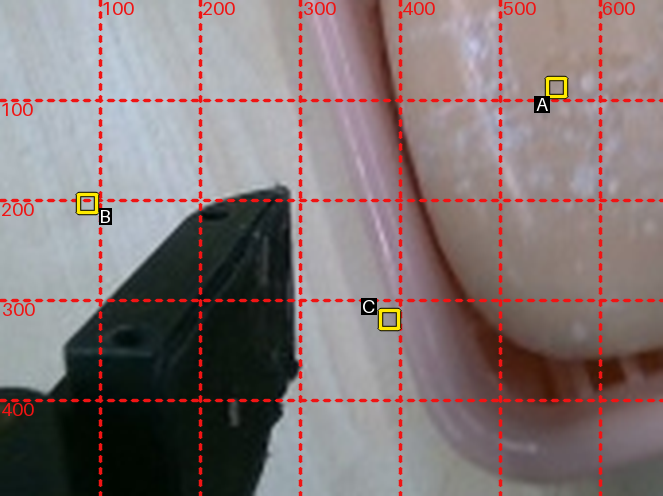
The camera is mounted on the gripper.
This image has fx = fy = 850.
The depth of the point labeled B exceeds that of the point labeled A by 6.3 centimeters.
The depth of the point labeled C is 16.6 centimeters.
